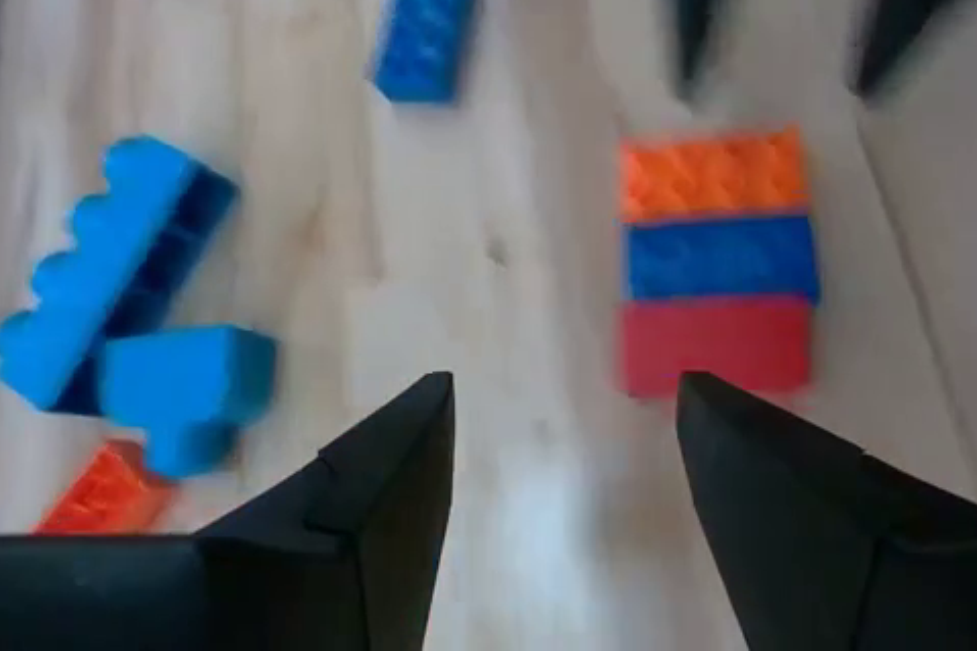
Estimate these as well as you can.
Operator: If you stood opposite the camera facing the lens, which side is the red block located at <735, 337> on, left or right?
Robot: left
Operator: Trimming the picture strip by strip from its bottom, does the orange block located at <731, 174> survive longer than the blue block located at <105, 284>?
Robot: yes
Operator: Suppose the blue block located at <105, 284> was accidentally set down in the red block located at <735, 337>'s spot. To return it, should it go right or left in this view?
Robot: left
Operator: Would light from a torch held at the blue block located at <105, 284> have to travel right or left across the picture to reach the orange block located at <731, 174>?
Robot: right
